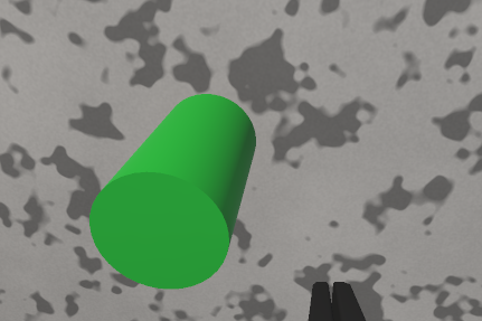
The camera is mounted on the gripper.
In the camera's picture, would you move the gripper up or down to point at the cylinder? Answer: up
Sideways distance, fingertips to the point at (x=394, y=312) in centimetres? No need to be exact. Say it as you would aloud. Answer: right two centimetres
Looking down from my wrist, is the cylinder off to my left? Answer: yes
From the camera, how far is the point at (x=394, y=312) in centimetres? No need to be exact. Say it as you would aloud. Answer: thirteen centimetres
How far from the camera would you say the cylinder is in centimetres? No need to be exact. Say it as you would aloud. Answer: six centimetres
